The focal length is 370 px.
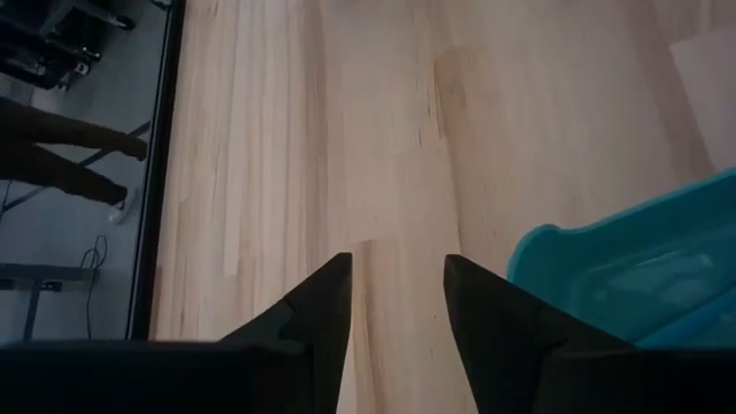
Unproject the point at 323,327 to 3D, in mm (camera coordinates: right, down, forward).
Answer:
(-8, 21, 66)

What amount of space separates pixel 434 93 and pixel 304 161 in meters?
0.14

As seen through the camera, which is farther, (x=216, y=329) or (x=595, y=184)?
(x=216, y=329)

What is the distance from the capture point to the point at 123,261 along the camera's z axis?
7.226 feet

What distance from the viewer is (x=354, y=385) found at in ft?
0.91

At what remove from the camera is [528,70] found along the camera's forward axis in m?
0.26

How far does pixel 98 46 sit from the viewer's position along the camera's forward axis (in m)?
3.38

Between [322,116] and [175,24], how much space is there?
380 mm

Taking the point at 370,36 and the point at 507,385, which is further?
the point at 370,36

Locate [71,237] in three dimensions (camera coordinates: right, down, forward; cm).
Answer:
(-216.7, 19.4, 267.4)

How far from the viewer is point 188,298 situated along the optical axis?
41.1 cm

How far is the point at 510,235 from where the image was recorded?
24.0cm

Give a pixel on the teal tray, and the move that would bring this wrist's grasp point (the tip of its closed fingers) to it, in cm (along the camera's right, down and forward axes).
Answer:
[644,276], offset (13.3, 1.5, 8.3)

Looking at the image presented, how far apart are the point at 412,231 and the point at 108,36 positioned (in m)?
4.17

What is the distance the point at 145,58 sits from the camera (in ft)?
9.00

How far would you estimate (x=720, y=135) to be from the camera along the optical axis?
0.19 m

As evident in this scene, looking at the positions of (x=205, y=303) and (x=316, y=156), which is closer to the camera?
(x=316, y=156)

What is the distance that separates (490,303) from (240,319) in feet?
1.08
